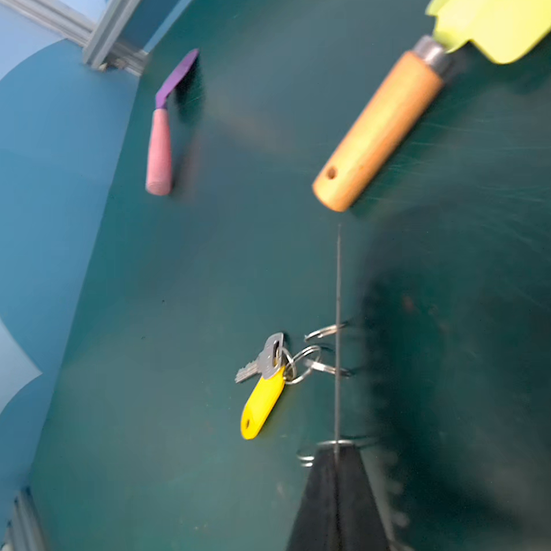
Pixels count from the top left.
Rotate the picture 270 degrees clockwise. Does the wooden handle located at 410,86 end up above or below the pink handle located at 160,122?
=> above
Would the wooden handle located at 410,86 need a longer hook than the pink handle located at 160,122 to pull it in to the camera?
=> no
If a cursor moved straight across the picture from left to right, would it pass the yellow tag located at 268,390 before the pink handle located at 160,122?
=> no
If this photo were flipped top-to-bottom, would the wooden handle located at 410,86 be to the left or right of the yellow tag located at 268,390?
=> right
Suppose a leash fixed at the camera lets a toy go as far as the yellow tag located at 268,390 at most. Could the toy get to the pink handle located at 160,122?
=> no
